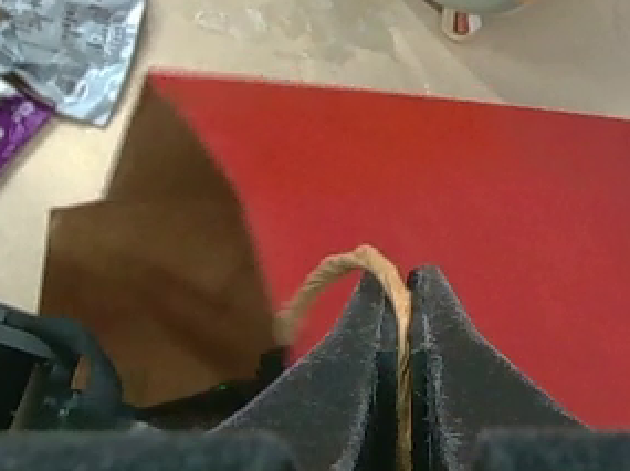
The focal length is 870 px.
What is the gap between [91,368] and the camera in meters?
0.275

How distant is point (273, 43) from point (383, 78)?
0.067 m

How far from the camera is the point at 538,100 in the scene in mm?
517

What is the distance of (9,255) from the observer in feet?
1.466

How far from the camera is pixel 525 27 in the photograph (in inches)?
20.92

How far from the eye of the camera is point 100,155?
469 mm

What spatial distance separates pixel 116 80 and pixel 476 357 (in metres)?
0.405

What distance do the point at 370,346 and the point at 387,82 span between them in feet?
1.366

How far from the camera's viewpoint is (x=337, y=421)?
0.083m

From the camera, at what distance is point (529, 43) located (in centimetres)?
52.9

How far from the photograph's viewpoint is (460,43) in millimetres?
521

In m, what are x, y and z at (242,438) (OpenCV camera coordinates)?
(-0.003, 0.008, 0.036)

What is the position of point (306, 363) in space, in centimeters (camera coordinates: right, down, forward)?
(-0.1, 1.4, 10.1)

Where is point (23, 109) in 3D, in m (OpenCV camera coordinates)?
(-0.147, -0.065, 0.455)

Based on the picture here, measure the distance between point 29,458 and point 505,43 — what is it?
523 mm

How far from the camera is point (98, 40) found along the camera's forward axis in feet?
1.550
